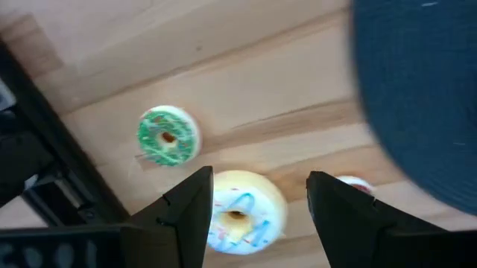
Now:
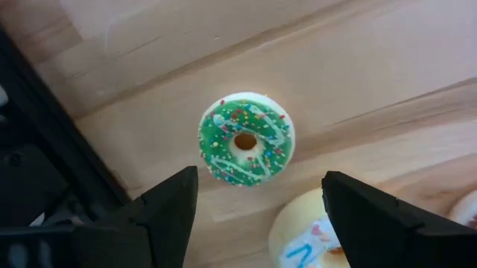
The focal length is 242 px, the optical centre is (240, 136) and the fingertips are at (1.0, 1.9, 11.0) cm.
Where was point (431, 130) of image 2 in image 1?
[295, 137]
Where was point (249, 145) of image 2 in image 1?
[171, 139]
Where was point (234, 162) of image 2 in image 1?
[159, 150]
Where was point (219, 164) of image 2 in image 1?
[149, 150]
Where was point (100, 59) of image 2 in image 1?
[75, 78]
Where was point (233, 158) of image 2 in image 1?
[159, 147]
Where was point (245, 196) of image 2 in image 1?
[171, 173]
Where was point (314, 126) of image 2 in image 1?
[216, 129]
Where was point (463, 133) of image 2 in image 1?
[316, 140]
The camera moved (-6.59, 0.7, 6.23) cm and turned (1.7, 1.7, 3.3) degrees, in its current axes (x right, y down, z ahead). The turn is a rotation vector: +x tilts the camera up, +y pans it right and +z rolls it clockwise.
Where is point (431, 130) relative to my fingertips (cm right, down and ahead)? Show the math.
Same point in image 1: (295, 137)
Lens distortion: small
Without the rotation = (295, 137) rotated by (-1.7, -1.7, -3.3) degrees = (288, 141)
Shift in x = 288 - 431 = -143 px
Pixels from centre = 288 - 240 = 48 px
Depth = (focal length * move right - pixels from centre * move ahead) / shift = (242 * (-6.59) - 48 * 6.23) / (-143) = (-1594.78 - 299.04) / (-143) = -1893.82 / (-143) = 13.2 cm
Right of the camera = (x - centre x) * depth / focal length = (431 - 240) * 13.2 / 242 = 10.4 cm
Down from the camera = (y - centre y) * depth / focal length = (130 - 136) * 13.2 / 242 = -0.3 cm
From the fingertips = (right, down, depth) - fingertips = (10.4, -0.3, 13.2) - (1.0, 1.9, 11.0) = (9.4, -2.2, 2.2) cm
Between the fingers? no
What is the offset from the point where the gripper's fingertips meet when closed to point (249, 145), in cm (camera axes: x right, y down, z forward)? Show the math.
Same point in image 1: (171, 139)
Lens distortion: small
Without the rotation = (171, 139) rotated by (-1.7, -1.7, -3.3) degrees = (164, 150)
Shift in x = 164 - 249 = -85 px
Pixels from centre = 164 - 240 = -76 px
Depth = (focal length * move right - pixels from centre * move ahead) / shift = (242 * (-6.59) - (-76) * 6.23) / (-85) = (-1594.78 - (-473.48)) / (-85) = -1121.3 / (-85) = 13.2 cm
Right of the camera = (x - centre x) * depth / focal length = (249 - 240) * 13.2 / 242 = 0.5 cm
Down from the camera = (y - centre y) * depth / focal length = (145 - 136) * 13.2 / 242 = 0.5 cm
From the fingertips = (right, down, depth) - fingertips = (0.5, 0.5, 13.2) - (1.0, 1.9, 11.0) = (-0.5, -1.4, 2.2) cm
Between the fingers? no
